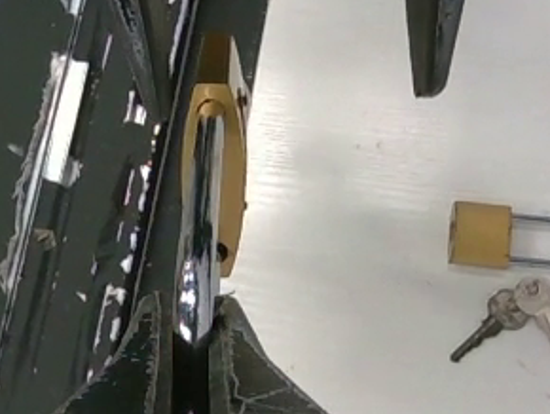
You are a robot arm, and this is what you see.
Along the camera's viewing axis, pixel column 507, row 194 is 37 centimeters out.
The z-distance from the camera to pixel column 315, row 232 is 37 centimeters.
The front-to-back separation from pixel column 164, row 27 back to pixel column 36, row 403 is 18 centimeters.
